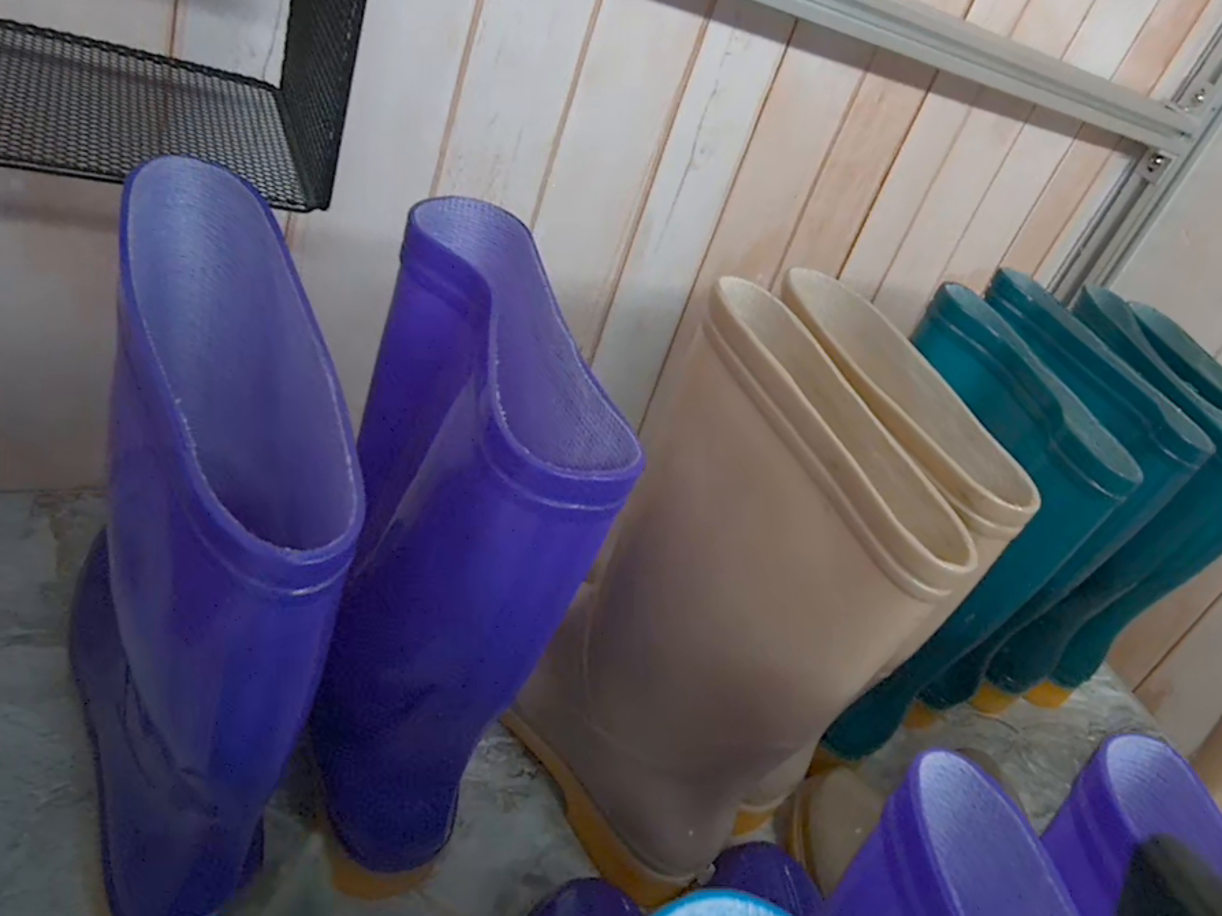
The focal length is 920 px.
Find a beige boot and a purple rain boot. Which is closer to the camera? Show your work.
Beige boot: pixel (790, 554), depth: about 35.9 cm
Purple rain boot: pixel (498, 451), depth: about 28.0 cm
Comparison: 28.0 < 35.9
Closer: purple rain boot
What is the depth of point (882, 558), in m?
0.33
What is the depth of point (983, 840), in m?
0.22
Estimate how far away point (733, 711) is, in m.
0.39
